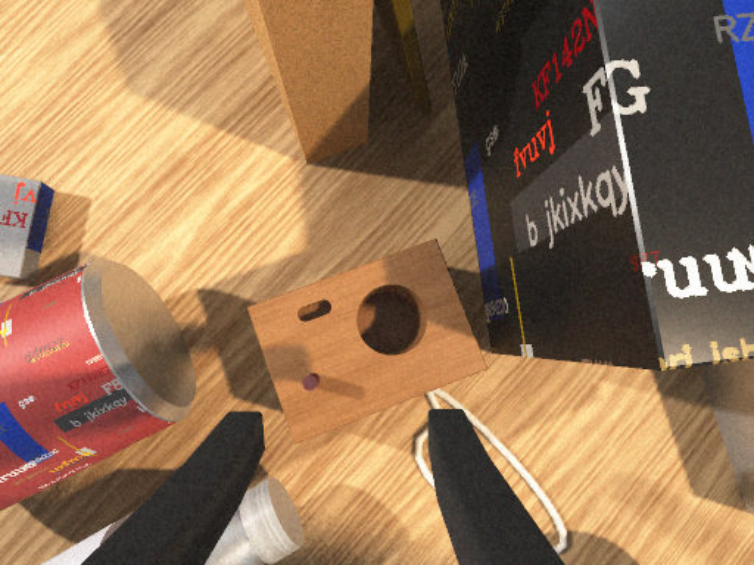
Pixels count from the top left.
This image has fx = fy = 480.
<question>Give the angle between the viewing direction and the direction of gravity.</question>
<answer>7 deg</answer>
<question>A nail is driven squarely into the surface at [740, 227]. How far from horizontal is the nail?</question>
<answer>90 deg</answer>
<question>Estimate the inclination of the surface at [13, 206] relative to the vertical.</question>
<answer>77 deg</answer>
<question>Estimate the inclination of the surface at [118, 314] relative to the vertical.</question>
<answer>0 deg</answer>
